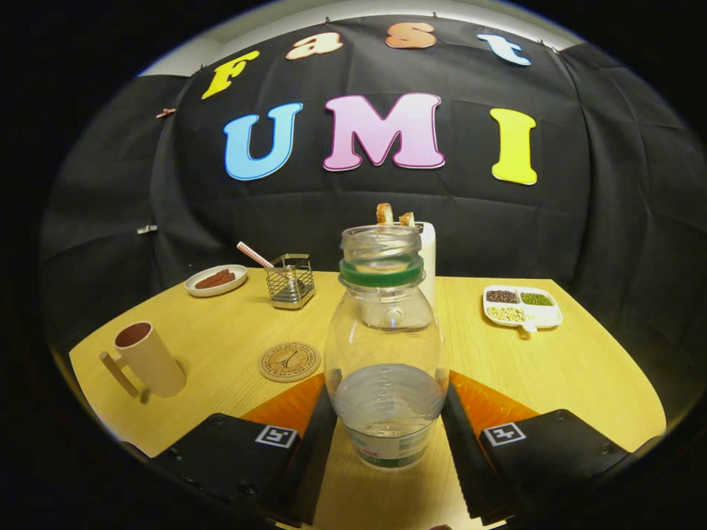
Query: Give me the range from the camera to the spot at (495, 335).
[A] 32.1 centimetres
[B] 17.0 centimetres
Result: [A]
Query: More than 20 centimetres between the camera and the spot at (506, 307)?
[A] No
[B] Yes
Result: [B]
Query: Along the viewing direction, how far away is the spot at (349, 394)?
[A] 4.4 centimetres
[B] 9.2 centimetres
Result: [B]
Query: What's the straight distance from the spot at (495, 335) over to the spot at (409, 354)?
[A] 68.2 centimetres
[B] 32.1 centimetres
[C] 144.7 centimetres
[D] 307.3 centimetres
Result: [B]
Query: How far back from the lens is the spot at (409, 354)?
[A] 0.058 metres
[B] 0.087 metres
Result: [B]
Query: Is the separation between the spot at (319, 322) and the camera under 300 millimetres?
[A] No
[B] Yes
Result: [A]
